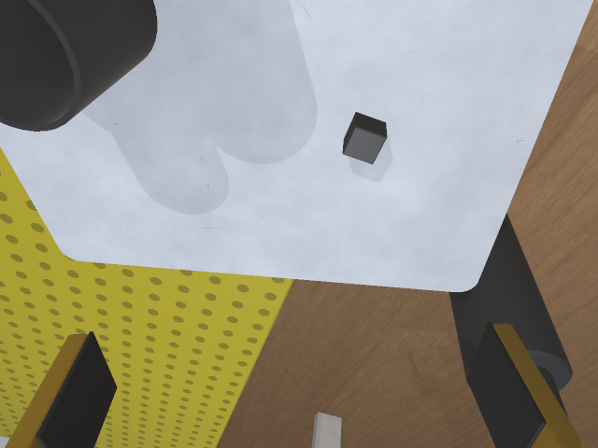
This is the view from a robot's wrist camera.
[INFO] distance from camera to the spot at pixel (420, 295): 171.1 centimetres
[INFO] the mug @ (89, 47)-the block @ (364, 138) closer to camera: The mug
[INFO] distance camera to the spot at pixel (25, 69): 20.4 centimetres
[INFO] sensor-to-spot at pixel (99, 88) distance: 18.4 centimetres
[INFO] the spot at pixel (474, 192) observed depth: 26.8 centimetres
